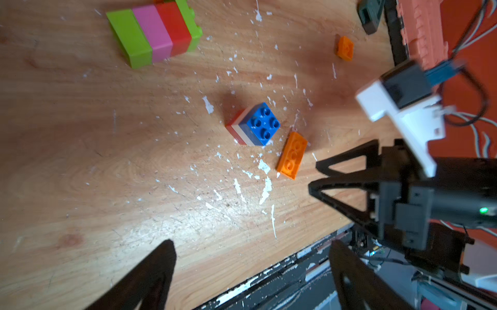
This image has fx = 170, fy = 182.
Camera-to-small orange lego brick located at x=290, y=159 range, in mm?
268

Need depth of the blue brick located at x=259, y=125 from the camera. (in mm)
175

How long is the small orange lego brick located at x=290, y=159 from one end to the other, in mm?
64

